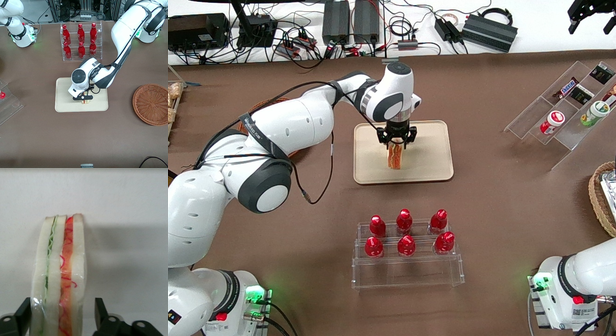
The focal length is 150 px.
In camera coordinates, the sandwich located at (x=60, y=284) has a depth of 5.3 in.
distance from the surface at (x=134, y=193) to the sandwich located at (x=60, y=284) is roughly 5.2 in
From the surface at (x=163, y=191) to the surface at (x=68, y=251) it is 5.1 in.
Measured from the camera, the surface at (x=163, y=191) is 7.0 in away.
